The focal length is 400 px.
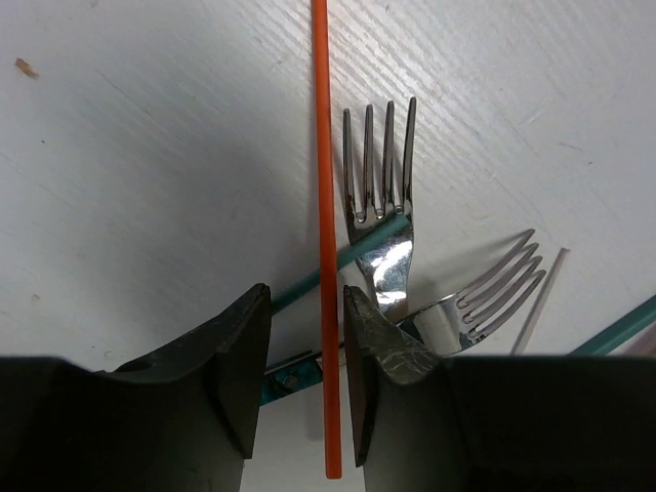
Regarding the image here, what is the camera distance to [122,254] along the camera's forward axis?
14.5 cm

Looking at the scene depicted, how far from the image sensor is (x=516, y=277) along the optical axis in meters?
0.160

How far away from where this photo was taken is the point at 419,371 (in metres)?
0.072

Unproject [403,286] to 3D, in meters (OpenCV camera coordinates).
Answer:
(0.032, 0.014, 0.156)

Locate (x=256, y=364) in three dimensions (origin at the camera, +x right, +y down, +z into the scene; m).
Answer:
(-0.021, 0.037, 0.131)

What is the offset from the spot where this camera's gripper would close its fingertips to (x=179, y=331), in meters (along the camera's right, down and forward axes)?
(-0.050, 0.015, 0.008)

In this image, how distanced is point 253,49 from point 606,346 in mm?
186

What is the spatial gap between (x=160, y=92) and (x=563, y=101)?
13.5cm

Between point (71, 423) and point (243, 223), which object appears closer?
point (71, 423)

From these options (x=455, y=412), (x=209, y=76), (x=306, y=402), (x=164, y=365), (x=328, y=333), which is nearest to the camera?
(x=455, y=412)

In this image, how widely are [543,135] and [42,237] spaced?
0.594 ft

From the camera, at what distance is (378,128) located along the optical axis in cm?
13.6

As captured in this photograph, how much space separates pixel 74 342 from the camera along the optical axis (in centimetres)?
15.6

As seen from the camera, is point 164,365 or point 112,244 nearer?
point 164,365

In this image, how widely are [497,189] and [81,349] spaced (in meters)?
0.171

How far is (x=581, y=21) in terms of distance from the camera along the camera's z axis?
129 mm

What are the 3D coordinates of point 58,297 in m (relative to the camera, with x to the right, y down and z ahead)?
(-0.098, 0.018, 0.149)

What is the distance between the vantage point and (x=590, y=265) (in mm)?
161

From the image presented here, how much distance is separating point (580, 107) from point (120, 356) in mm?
195

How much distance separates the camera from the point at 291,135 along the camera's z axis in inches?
5.32

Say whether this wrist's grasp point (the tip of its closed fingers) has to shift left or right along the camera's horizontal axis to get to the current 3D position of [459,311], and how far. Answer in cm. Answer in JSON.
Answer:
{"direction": "right", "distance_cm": 6.1}

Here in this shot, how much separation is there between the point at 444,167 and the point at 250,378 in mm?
97

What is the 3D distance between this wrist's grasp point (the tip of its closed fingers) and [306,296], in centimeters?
0.7

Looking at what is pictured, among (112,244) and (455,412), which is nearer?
(455,412)

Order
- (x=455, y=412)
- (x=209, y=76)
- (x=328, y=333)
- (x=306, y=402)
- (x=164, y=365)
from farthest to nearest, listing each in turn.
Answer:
(x=306, y=402)
(x=328, y=333)
(x=209, y=76)
(x=164, y=365)
(x=455, y=412)

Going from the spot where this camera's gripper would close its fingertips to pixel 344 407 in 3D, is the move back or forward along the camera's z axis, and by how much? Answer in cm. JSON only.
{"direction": "forward", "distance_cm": 2.5}

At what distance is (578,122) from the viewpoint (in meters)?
0.140
